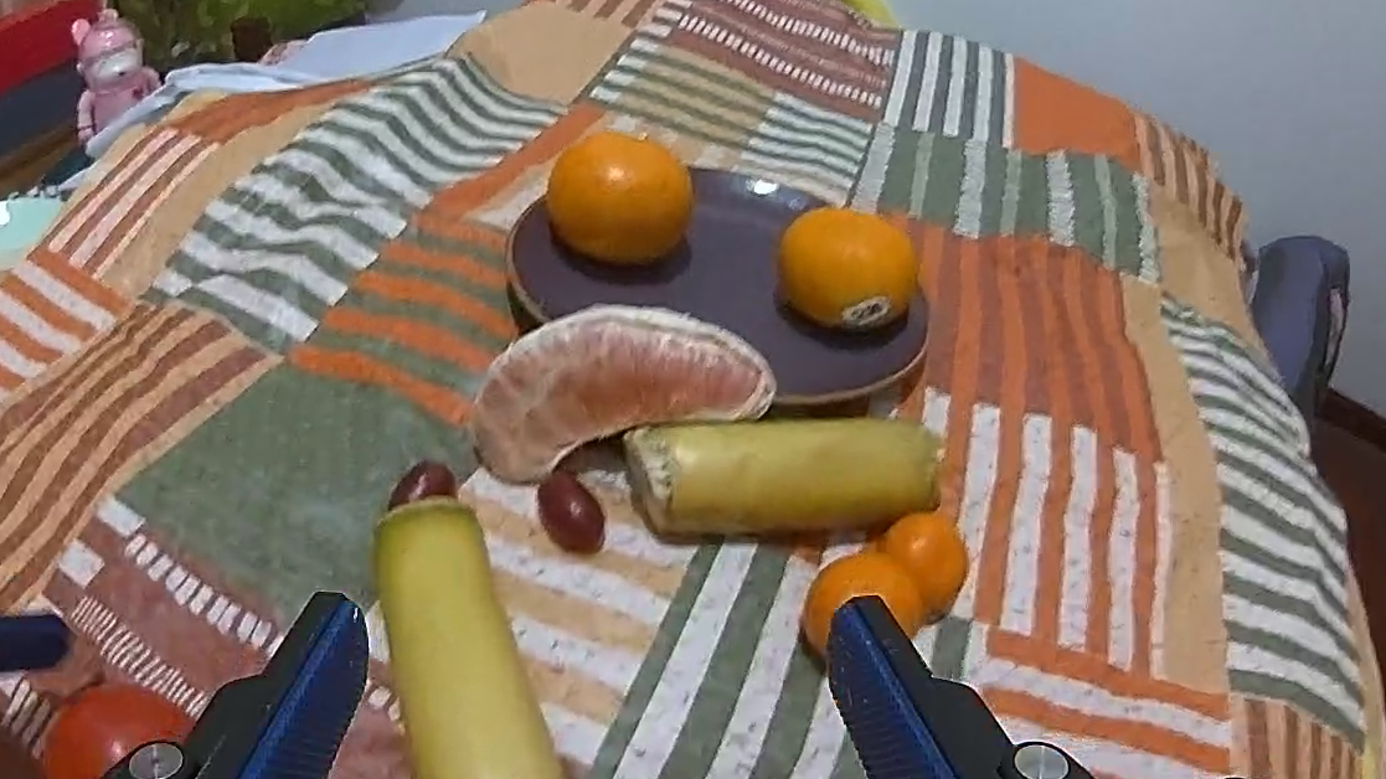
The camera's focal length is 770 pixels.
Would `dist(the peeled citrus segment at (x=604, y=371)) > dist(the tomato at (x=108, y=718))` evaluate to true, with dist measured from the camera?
yes
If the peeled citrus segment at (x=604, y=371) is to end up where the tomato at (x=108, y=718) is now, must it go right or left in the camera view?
left
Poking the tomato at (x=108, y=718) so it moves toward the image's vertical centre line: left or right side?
left
